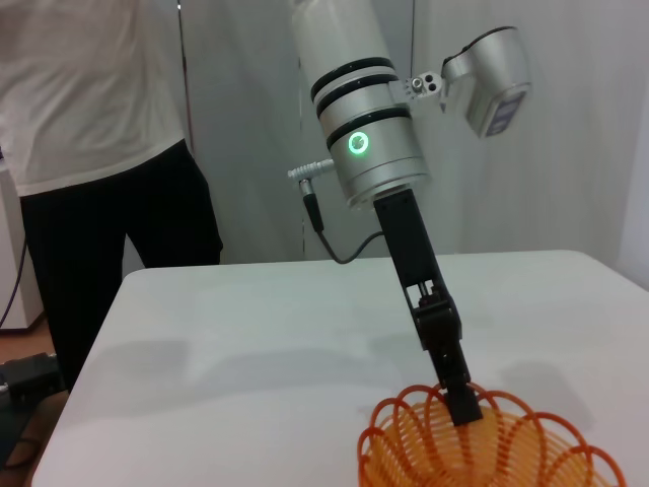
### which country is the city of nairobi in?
nairobi is in kenya.

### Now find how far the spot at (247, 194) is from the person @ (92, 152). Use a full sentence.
The person @ (92, 152) and the spot at (247, 194) sit about 98.7 cm from each other.

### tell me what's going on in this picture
a silvery robot arm is reaching its black gripper down to the rim of a woven-looking basket on a table, while someone stands off to the left.

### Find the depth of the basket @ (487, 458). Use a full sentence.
Relative to the camera, the basket @ (487, 458) sits at a depth of 37.3 cm.

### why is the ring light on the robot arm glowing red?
the ring light on the arm is actually glowing green, not red.

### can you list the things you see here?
there's a robot arm with a black gripper, an orange basket, a white table, a cable and part of a person standing nearby.

